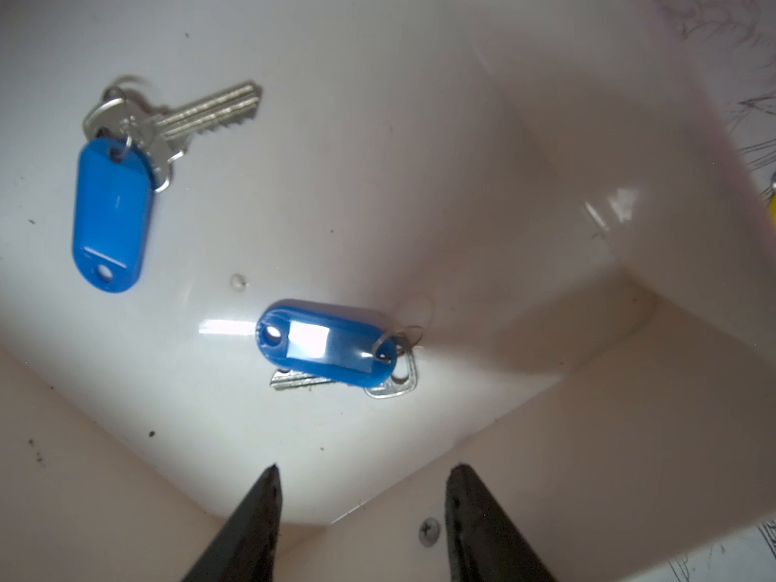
the key located at (123, 118) depth estimate - 99mm.
fingertip-to-key located at (123, 118) lateral offset - 71mm to the left.
